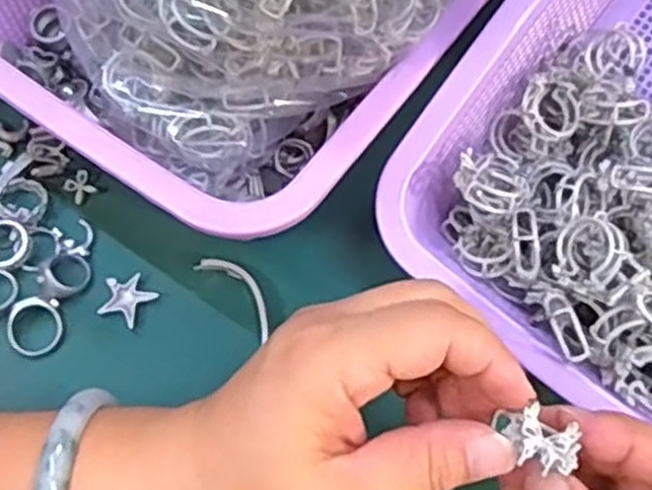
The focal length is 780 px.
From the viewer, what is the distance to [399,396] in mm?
290

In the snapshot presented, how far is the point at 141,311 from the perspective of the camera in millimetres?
357

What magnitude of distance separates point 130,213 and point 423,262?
0.146 metres

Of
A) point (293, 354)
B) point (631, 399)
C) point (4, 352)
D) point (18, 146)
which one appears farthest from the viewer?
point (18, 146)

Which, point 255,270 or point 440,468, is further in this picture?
point 255,270

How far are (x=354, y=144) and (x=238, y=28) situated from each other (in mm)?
66

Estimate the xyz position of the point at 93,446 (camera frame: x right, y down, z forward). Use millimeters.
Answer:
(-74, 64, 253)

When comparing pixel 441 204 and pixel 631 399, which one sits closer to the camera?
pixel 631 399

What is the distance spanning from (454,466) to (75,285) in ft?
0.652

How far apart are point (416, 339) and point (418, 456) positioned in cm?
3.4

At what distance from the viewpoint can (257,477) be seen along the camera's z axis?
0.231 metres

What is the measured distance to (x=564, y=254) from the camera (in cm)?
31.5

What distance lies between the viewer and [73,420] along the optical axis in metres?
0.258

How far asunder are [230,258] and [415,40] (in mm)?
132

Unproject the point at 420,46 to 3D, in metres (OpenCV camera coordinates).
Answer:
(0.041, -0.086, 0.331)

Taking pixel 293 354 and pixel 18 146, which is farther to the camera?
pixel 18 146

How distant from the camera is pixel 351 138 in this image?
1.023 ft

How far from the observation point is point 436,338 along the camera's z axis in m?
0.234

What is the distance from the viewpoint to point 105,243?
1.217 feet

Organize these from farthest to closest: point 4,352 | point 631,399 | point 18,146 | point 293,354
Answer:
1. point 18,146
2. point 4,352
3. point 631,399
4. point 293,354

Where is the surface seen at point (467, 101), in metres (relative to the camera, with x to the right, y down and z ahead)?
(0.061, -0.061, 0.331)

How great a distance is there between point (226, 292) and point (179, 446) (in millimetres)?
130

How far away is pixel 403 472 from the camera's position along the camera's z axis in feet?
0.771
